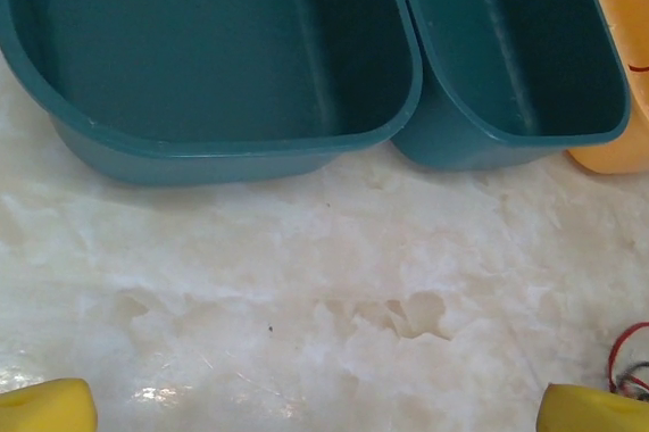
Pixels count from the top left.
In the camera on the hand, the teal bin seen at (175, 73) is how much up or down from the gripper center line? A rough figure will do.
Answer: Up 5 cm
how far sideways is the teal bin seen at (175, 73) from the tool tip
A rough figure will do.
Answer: Left 7 cm
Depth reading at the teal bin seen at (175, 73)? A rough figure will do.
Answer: About 22 cm
